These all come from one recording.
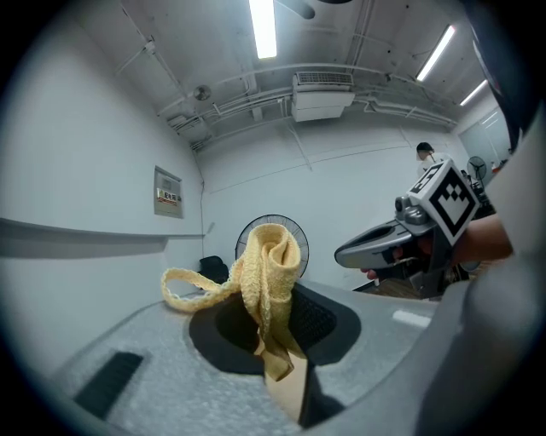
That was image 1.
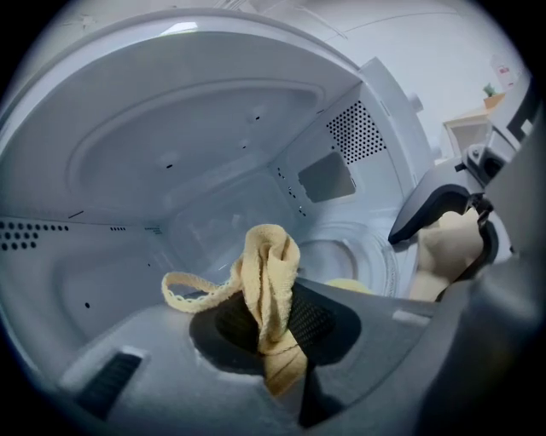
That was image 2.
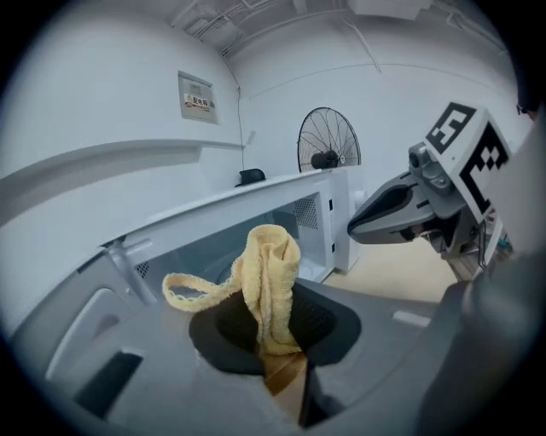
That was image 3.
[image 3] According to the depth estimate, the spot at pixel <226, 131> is 1.25 m from the camera.
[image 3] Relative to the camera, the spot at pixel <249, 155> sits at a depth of 1.61 m.
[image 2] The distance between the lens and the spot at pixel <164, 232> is 0.20 m.
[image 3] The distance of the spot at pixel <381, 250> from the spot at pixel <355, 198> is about 0.25 m.
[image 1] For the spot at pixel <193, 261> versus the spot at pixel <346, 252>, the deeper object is the spot at pixel <193, 261>.
